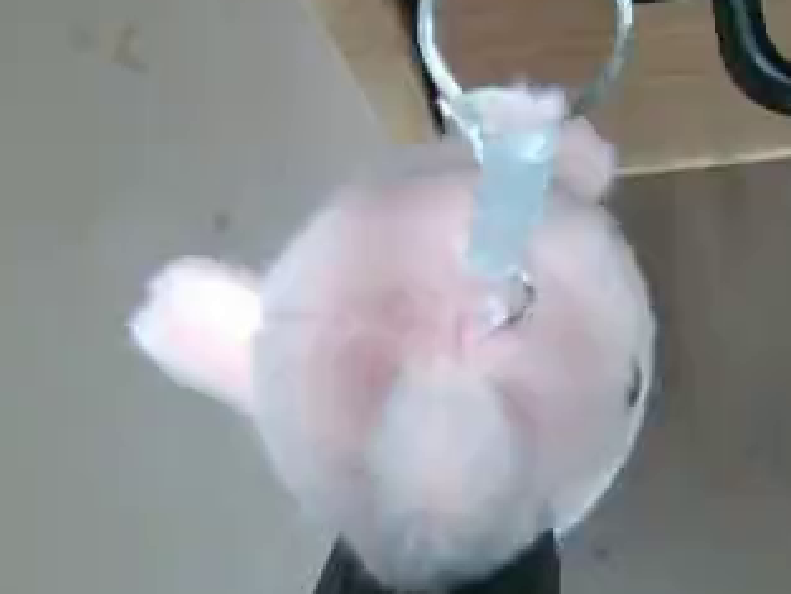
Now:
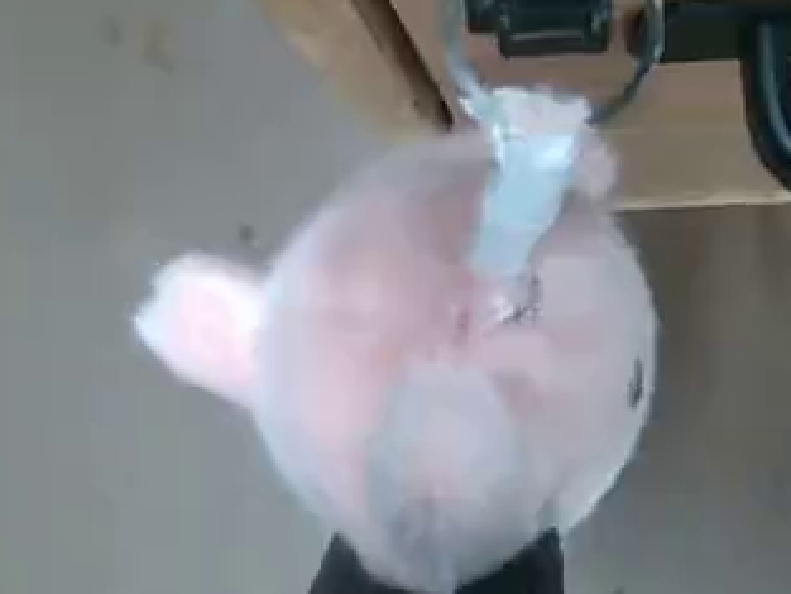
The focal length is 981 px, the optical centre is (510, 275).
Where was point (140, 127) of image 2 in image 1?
[119, 127]
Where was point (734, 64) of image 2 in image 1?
out of view
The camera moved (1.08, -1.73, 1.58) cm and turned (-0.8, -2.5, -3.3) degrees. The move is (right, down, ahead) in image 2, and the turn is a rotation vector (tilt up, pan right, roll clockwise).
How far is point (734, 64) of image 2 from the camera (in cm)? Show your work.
In image 1: out of view, so can't triangulate
Depth ≈ 20.1 cm
